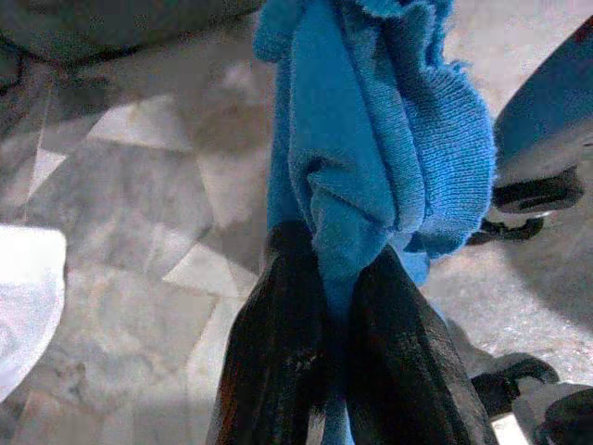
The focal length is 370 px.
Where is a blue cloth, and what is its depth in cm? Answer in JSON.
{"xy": [384, 147], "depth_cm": 6.7}
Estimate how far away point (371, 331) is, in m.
0.060
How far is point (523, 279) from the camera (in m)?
0.643
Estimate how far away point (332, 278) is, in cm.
6.7
